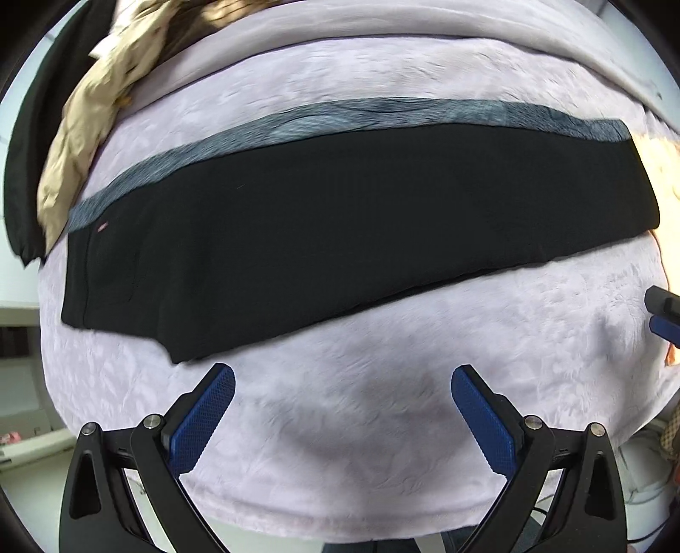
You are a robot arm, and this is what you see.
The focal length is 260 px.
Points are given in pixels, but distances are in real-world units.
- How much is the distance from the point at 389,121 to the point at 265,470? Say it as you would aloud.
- three hundred seventeen millimetres
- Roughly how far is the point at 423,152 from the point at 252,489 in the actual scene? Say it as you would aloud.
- three hundred twenty-seven millimetres
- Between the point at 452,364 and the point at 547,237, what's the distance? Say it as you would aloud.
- one hundred thirty-one millimetres
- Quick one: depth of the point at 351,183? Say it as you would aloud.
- one hundred seventy-eight millimetres
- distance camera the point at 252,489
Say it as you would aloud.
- one hundred seventy-seven millimetres
